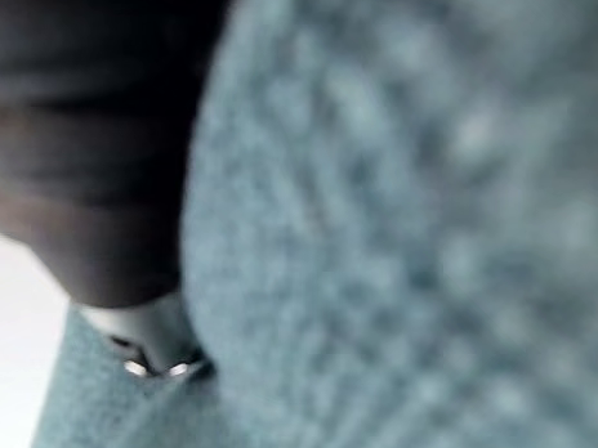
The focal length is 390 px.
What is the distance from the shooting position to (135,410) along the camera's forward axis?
0.09m

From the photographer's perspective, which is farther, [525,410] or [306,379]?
[306,379]

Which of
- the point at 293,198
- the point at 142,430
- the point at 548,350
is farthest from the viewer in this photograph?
the point at 142,430

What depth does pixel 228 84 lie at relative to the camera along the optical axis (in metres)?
0.07

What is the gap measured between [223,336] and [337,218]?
0.126 feet

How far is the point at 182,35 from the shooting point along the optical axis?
6.6 cm

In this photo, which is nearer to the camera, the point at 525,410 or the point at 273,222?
the point at 525,410

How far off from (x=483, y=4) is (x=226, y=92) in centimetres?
3.9

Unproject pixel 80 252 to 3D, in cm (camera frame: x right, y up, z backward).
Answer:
(-4.4, -0.6, -7.4)

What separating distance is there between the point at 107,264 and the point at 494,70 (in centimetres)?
7.2

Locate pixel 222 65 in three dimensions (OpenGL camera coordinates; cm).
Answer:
(-1.3, 2.6, -6.7)

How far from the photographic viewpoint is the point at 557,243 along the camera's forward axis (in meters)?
0.04

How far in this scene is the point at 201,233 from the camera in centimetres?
7.6

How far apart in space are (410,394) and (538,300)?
2.4 centimetres

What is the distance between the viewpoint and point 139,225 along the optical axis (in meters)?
0.07

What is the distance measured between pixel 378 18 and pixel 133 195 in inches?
1.95

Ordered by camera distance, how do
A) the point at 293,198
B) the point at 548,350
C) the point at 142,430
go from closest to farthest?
the point at 548,350
the point at 293,198
the point at 142,430

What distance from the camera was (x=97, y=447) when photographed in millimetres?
90

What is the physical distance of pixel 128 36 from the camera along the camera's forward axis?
0.196ft

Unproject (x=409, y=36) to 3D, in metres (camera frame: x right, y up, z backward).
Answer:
(0.012, 0.021, -0.048)

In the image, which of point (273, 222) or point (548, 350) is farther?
point (273, 222)

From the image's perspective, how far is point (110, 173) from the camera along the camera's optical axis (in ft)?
0.22

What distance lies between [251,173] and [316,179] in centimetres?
1.2
